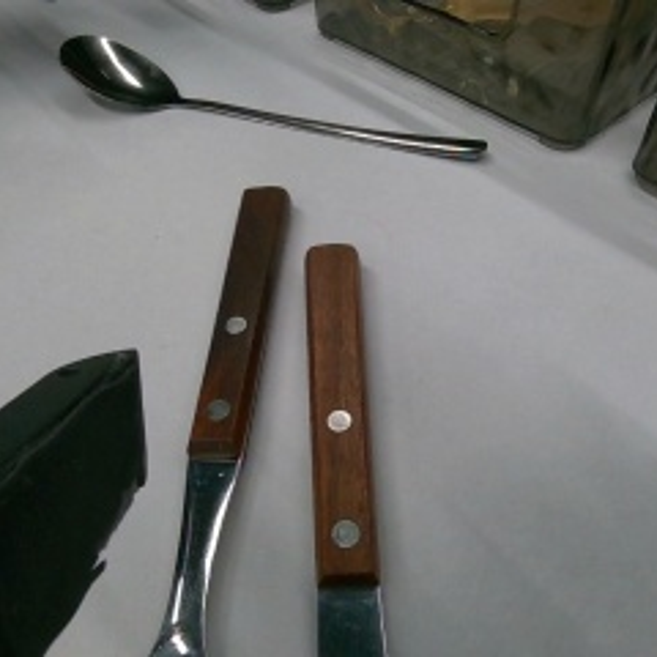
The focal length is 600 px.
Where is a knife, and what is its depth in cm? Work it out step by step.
Location: (217, 447)
Edge pixels: (195, 418), (247, 427)
Size in the image = sqrt((247 - 195)^2 + (427 - 418)^2) = 53 px
True size: about 1.3 cm
Distance = focal length * true size / size in the image = 600 * 1.3 / 53 = 14.7 cm
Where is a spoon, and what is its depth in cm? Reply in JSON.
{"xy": [110, 69], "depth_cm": 24.8}
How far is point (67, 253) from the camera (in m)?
0.197
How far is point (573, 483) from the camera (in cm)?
13.7
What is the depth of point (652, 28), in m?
0.206
